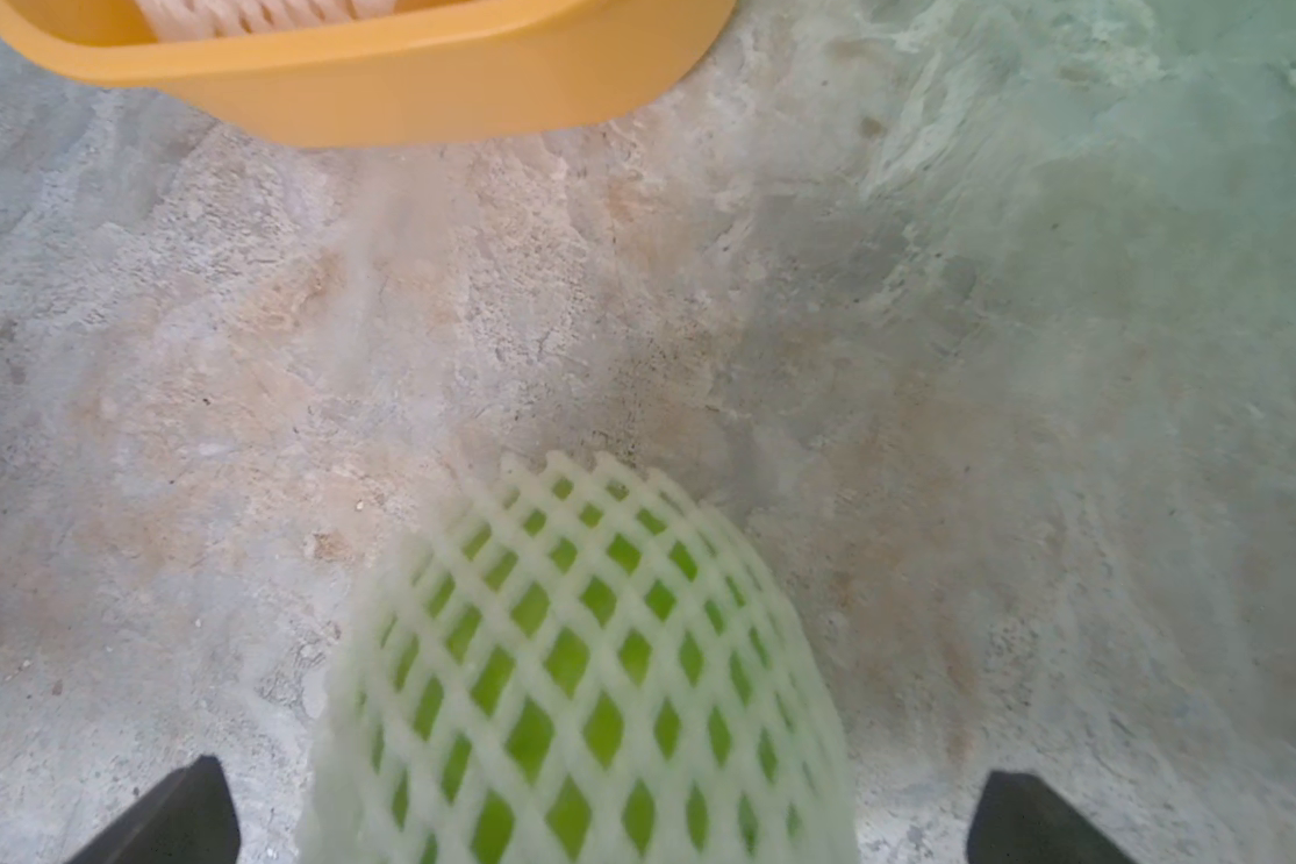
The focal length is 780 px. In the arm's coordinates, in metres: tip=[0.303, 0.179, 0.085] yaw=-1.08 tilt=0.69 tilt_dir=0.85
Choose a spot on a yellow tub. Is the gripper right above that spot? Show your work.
Yellow tub: at (566, 52)
Where the gripper would land: (701, 678)
Error right in the image ≈ -0.014 m
Error up in the image ≈ 0.107 m
Image right, in the arm's axes = (cos(yaw), sin(yaw)) = (cos(-1.08), sin(-1.08)) = (0.471, -0.882)
Image up, in the arm's axes = (-sin(yaw), cos(yaw)) = (0.882, 0.471)
Move = error right × image right + error up × image up = -0.014 × (0.471, -0.882) + 0.107 × (0.882, 0.471) = (0.088, 0.063) m
Goal = tip + move = (0.303, 0.179) + (0.088, 0.063) = (0.391, 0.242) m
Length of the move = √(0.088² + 0.063²) = 0.108 m
Lined up (within 0.02 m)? 0.108 ≥ 0.02, so no
